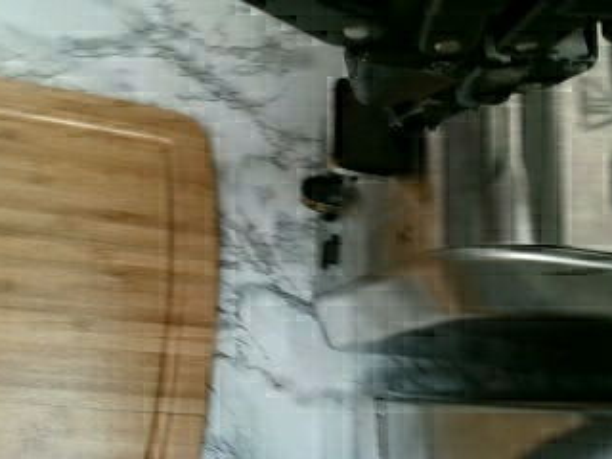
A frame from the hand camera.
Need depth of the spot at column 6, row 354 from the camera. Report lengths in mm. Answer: 295 mm from the camera.
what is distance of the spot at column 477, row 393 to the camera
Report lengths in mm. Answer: Around 375 mm.
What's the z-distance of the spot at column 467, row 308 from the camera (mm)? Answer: The camera is 215 mm from the spot at column 467, row 308.
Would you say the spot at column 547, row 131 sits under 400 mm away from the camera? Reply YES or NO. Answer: YES
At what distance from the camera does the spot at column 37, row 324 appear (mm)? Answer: The depth is 301 mm.
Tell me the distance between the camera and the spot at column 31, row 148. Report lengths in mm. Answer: I'd say 321 mm.
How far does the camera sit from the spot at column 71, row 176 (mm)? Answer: 324 mm from the camera.
